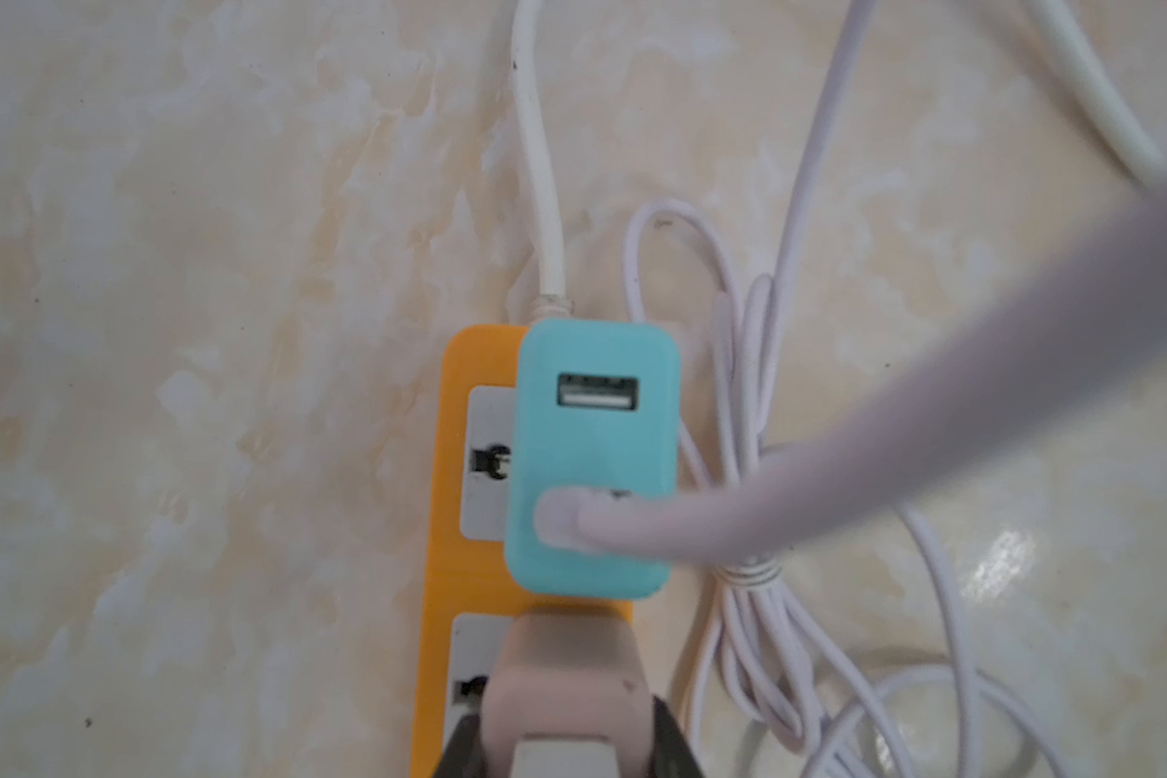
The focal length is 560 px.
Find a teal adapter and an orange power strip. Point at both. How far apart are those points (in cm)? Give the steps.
Teal adapter: at (595, 370), depth ≈ 8.4 cm
Orange power strip: at (474, 592), depth ≈ 12.4 cm
Gap in the image plane ≈ 4.9 cm
Depth gap = 12.4 - 8.4 = 4.0 cm
Total distance = √(gap in the image plane² + depth gap²) = √(4.9² + 4.0²) = 6.3 cm
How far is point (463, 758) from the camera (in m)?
0.08
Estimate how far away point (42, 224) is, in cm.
17.1
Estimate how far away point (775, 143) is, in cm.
16.5
